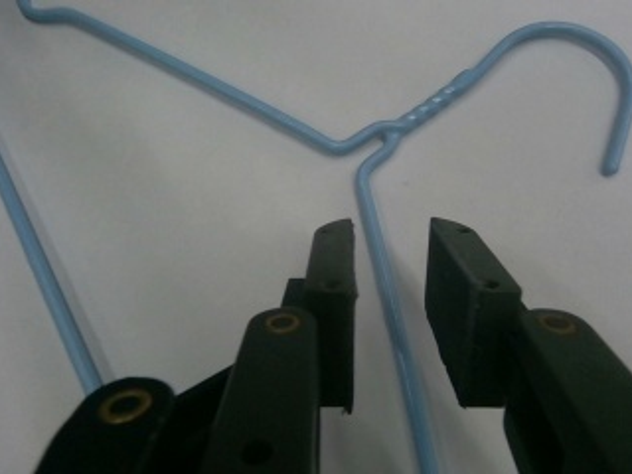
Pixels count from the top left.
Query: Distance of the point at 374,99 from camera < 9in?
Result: Yes.
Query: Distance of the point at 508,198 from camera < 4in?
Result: No.
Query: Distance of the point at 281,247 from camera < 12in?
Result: Yes.
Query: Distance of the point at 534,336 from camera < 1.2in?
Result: No.
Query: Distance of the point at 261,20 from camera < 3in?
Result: No.
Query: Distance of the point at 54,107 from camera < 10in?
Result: Yes.
